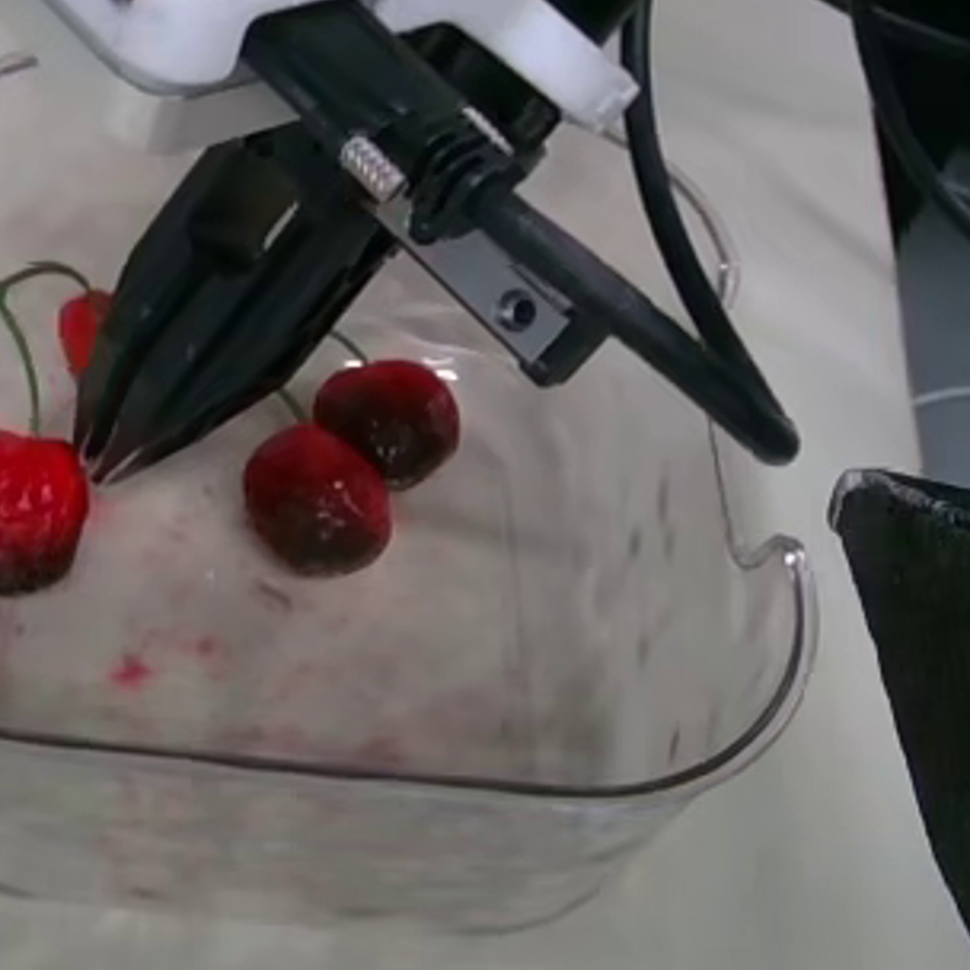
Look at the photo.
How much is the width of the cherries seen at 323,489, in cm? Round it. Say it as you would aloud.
three centimetres
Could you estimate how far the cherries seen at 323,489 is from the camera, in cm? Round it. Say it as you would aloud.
twenty-five centimetres
